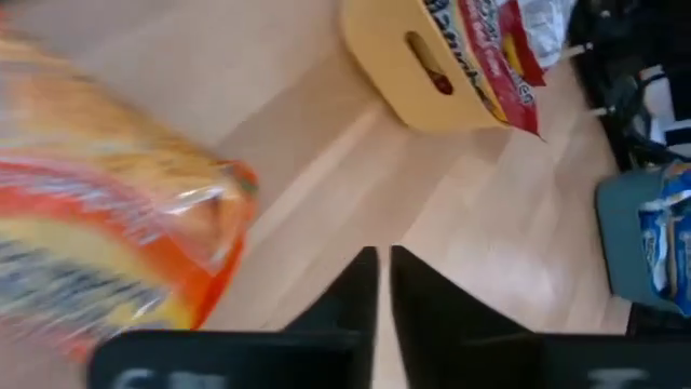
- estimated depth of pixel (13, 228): 11.4 cm
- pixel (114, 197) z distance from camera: 13.2 cm
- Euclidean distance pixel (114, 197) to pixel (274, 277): 10.6 cm
